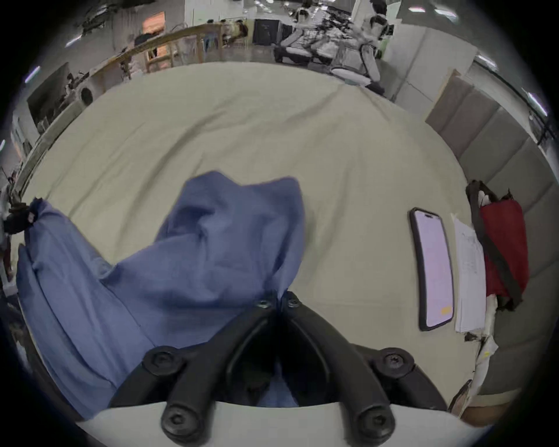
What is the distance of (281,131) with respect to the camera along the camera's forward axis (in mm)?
211

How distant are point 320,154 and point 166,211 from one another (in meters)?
0.19

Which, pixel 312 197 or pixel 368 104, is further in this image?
pixel 368 104

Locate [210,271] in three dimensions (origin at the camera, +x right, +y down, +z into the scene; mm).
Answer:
(-49, 33, 107)

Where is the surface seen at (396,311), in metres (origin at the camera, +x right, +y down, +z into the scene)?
(0.116, 0.088, 0.122)

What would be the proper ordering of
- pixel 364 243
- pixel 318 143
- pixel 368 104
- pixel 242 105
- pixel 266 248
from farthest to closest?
pixel 368 104, pixel 242 105, pixel 318 143, pixel 364 243, pixel 266 248

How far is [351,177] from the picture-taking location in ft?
0.61

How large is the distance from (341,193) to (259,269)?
122 mm

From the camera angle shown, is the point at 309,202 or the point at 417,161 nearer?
the point at 309,202

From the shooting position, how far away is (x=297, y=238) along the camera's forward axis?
0.13 meters

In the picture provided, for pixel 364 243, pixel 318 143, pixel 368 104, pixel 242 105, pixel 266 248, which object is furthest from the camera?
pixel 368 104

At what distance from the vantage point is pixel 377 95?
0.48 m

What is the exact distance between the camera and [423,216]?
0.17 m

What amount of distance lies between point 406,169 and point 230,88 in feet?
1.32

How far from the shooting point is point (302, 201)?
145 millimetres

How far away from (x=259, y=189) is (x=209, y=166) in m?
0.07

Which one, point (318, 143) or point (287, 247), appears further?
point (318, 143)

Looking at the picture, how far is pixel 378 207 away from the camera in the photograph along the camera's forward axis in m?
0.17

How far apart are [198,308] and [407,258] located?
21.1 centimetres

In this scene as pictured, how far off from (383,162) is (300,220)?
0.20 meters

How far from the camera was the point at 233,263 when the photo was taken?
11.1 cm

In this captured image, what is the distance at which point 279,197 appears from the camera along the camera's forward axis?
14.1 cm

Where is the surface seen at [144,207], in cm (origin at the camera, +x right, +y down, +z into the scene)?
(-13.9, -1.7, 13.3)
